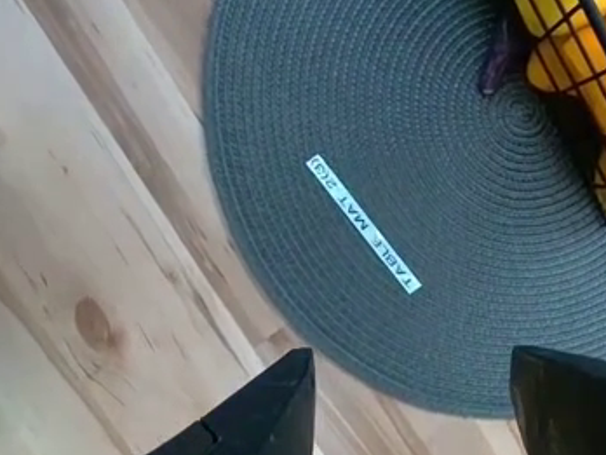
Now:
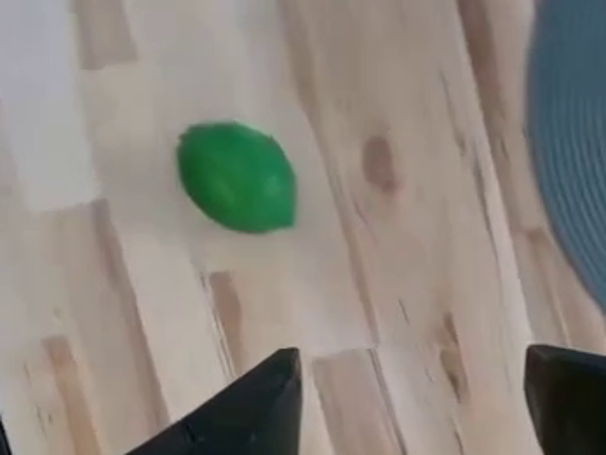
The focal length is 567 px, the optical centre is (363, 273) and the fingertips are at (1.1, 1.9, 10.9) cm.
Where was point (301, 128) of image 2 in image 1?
[2, 318]
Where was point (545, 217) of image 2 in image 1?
[280, 316]
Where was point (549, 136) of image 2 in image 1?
[256, 241]
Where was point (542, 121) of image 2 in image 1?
[244, 229]
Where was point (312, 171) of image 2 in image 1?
[27, 354]
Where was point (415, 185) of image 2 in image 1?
[138, 330]
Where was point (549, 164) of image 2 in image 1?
[265, 266]
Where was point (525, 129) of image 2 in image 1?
[231, 243]
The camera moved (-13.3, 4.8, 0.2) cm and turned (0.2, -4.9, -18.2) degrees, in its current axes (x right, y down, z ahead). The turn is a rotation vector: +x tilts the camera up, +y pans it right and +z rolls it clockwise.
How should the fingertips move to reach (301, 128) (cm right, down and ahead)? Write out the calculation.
Same point in image 1: (2, 318)
Lens distortion: small
Corrected for the turn = (2, 318) rotated by (-0.2, 4.9, 18.2) degrees = (70, 216)
Parallax in x = 70 - 301 = -231 px
Pixels from centre = 70 - 363 = -293 px
Depth = (focal length * move right - pixels from centre * move ahead) / parallax = (567 * (-13.3) - (-293) * 0.2) / (-231) = (-7541.1 - (-58.6)) / (-231) = -7482.5 / (-231) = 32.4 cm
Right of the camera = (x - centre x) * depth / focal length = (301 - 363) * 32.4 / 567 = -3.5 cm
Down from the camera = (y - centre y) * depth / focal length = (128 - 273) * 32.4 / 567 = -8.3 cm
Offset = (right, down, depth) - fingertips = (-3.5, -8.3, 32.4) - (1.1, 1.9, 10.9) = (-4.6, -10.2, 21.5) cm
If I closed now, would that point be between the fingertips? no
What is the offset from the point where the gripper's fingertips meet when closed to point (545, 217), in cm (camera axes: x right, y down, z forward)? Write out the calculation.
Same point in image 1: (280, 316)
Lens distortion: small
Corrected for the turn = (280, 316) rotated by (-0.2, 4.9, 18.2) degrees = (319, 297)
Parallax in x = 319 - 545 = -226 px
Pixels from centre = 319 - 363 = -44 px
Depth = (focal length * move right - pixels from centre * move ahead) / parallax = (567 * (-13.3) - (-44) * 0.2) / (-226) = (-7541.1 - (-8.8)) / (-226) = -7532.3 / (-226) = 33.3 cm
Right of the camera = (x - centre x) * depth / focal length = (545 - 363) * 33.3 / 567 = 10.7 cm
Down from the camera = (y - centre y) * depth / focal length = (217 - 273) * 33.3 / 567 = -3.3 cm
Offset = (right, down, depth) - fingertips = (10.7, -3.3, 33.3) - (1.1, 1.9, 10.9) = (9.6, -5.2, 22.4) cm
If I closed now, would that point be between the fingertips? no
